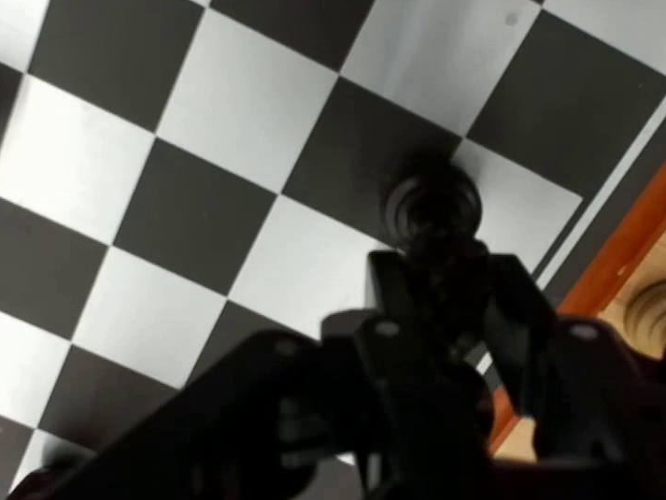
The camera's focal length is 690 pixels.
d_depth(point (40, 21), point (379, 356)): 66 millimeters
point (434, 52) depth: 183 millimeters
point (606, 406) depth value: 100 millimeters
depth reading for point (635, 122): 188 millimeters
point (262, 262) vs point (157, 416) nearer: point (157, 416)
distance point (379, 356) to point (157, 416): 38 millimeters
